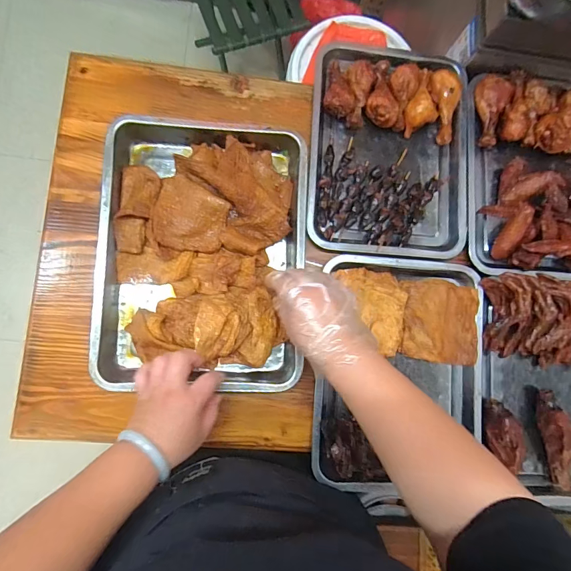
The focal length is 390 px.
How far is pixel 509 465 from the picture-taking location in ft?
1.887

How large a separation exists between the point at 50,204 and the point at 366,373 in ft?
1.725

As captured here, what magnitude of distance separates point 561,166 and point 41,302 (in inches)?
35.03

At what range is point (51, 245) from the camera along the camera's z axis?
0.581 m

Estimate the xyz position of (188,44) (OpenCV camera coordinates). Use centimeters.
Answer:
(-33.8, -84.2, 135.1)

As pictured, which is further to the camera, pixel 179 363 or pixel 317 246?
pixel 317 246

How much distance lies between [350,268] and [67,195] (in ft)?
1.473

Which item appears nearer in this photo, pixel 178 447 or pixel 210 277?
pixel 178 447

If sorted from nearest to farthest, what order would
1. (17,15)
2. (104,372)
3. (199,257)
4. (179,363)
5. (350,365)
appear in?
1. (350,365)
2. (179,363)
3. (104,372)
4. (199,257)
5. (17,15)

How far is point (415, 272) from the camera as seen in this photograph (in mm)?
631

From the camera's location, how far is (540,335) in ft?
1.978

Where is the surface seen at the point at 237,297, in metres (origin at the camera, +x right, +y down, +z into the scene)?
(-0.073, 0.019, 0.580)

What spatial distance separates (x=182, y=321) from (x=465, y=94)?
59.3cm

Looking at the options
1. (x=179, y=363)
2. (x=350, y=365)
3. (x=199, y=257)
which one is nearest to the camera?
(x=350, y=365)

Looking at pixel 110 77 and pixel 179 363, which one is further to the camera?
pixel 110 77

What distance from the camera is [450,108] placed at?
63.5 cm

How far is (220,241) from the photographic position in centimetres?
59.0

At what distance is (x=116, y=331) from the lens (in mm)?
567

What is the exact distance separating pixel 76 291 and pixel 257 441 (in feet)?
1.166

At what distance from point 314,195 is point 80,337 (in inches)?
16.45

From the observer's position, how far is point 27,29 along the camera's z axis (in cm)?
128.9

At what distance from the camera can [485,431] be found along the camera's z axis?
1.981 feet

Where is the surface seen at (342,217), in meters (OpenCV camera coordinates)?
(0.090, -0.107, 0.612)
